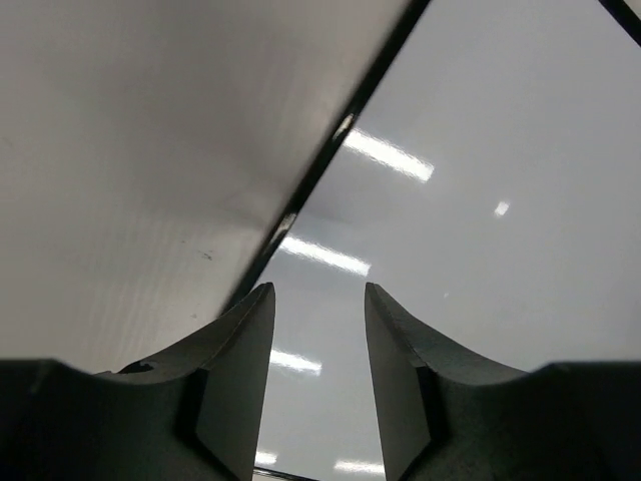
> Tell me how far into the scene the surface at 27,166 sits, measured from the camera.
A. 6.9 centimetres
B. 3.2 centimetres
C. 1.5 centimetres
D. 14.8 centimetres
D
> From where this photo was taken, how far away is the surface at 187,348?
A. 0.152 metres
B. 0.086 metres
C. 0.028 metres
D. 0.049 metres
B
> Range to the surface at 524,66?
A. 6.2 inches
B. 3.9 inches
A
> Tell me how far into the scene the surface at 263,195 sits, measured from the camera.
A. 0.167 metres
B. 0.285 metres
A
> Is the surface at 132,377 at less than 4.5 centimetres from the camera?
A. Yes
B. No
B
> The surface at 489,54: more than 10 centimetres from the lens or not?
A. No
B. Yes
B
